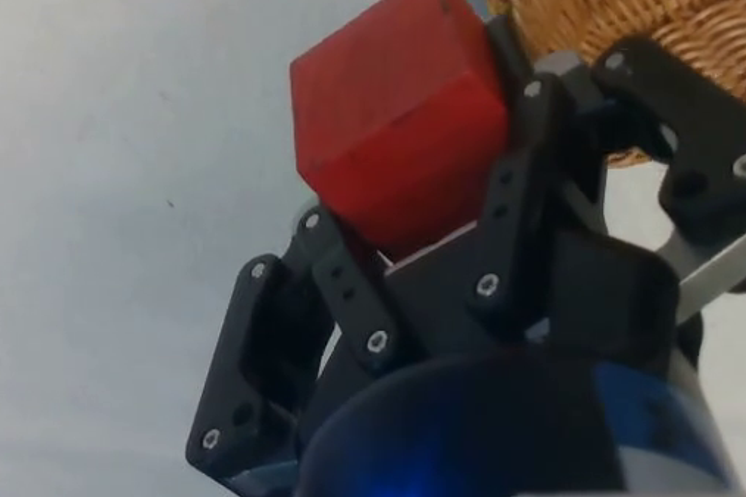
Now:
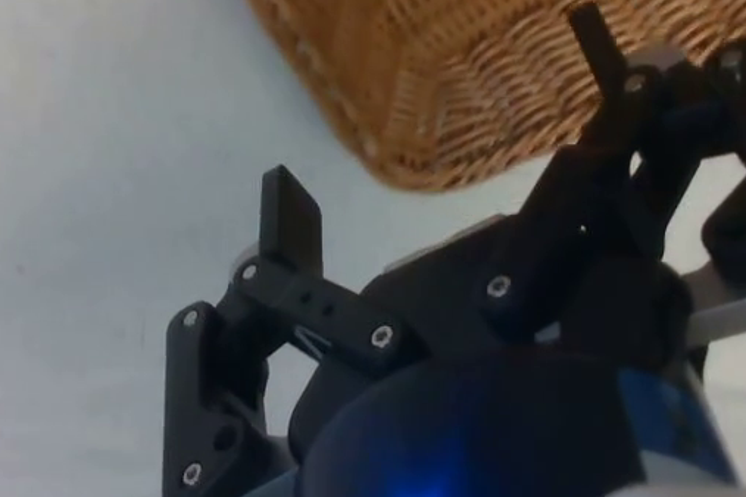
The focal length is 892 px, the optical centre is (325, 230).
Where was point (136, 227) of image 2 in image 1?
[287, 174]
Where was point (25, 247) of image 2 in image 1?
[181, 180]
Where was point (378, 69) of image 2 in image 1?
[565, 34]
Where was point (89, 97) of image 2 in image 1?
[274, 36]
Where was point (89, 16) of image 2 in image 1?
out of view
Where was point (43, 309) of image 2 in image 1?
[183, 246]
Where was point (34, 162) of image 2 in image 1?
[209, 95]
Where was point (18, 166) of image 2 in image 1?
[194, 97]
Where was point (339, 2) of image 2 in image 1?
out of view
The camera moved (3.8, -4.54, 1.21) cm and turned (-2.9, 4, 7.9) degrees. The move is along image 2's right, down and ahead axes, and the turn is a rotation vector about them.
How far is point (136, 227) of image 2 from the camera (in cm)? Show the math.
In image 1: (287, 174)
Lens distortion: small
With the camera's turn undone = (287, 174) rotated by (2.9, -4, -7.9) degrees = (214, 138)
Parallax in y = 138 - 227 = -89 px
Pixels from centre = 138 - 230 = -92 px
Depth = (focal length * move down - pixels from centre * move ahead) / parallax = (892 * (-4.54) - (-92) * 1.21) / (-89) = (-4049.68 - (-111.32)) / (-89) = -3938.36 / (-89) = 44.3 cm
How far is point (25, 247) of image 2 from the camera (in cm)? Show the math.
In image 1: (181, 180)
Lens distortion: small
With the camera's turn undone = (181, 180) rotated by (2.9, -4, -7.9) degrees = (107, 159)
Parallax in y = 159 - 247 = -88 px
Pixels from centre = 159 - 230 = -71 px
Depth = (focal length * move down - pixels from centre * move ahead) / parallax = (892 * (-4.54) - (-71) * 1.21) / (-88) = (-4049.68 - (-85.91)) / (-88) = -3963.77 / (-88) = 45.0 cm
